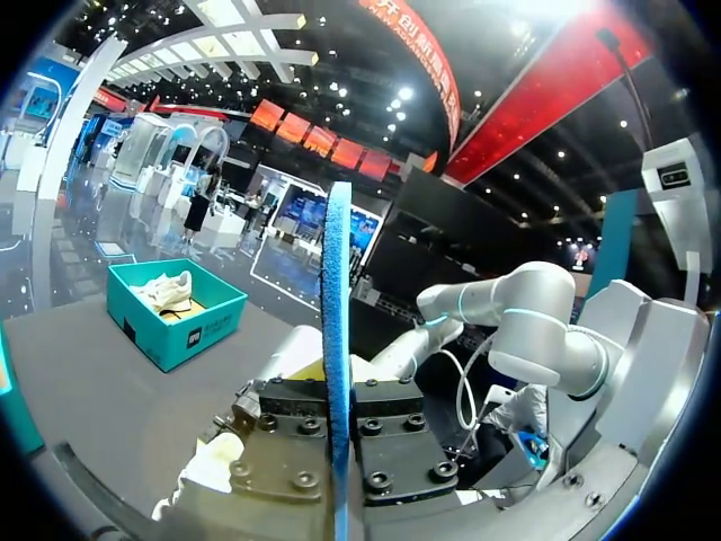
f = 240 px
What's the camera's distance to the spot at pixel [354, 175]? Reply in plain English.
Answer: 6.04 m or so.
nearer the camera? the spot at pixel [465, 144] or the spot at pixel [438, 143]
Reply in plain English.
Answer: The spot at pixel [465, 144], I think.
Less than 4 m from the camera: is that where the spot at pixel [486, 242] is? True or false?
Answer: True.
The spot at pixel [438, 143] to the spot at pixel [212, 227], how far? Reply in plain English.
Answer: Estimated: 5.36 m.
